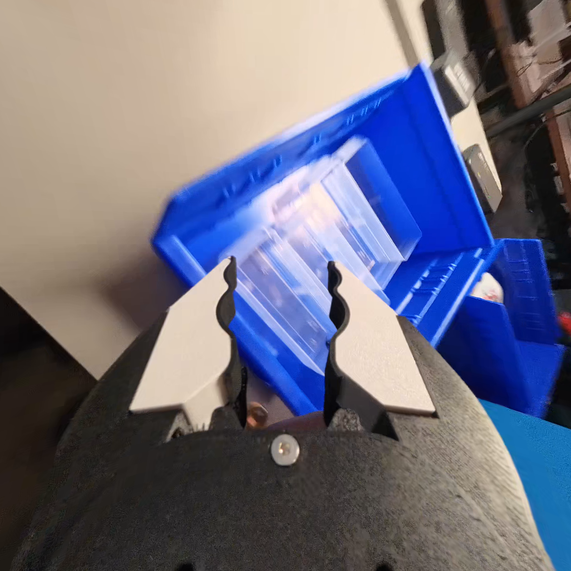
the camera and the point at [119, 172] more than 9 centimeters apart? yes
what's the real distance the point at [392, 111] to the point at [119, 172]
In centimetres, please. 27.6 centimeters
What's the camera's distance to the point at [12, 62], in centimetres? 16.7 centimeters
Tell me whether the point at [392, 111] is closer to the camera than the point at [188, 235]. no
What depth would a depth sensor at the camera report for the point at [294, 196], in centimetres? 27.4 centimeters
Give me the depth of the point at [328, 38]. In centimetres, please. 30.6 centimeters
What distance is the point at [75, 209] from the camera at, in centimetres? 18.1 centimeters
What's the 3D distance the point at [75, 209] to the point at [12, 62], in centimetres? 10.4 centimeters
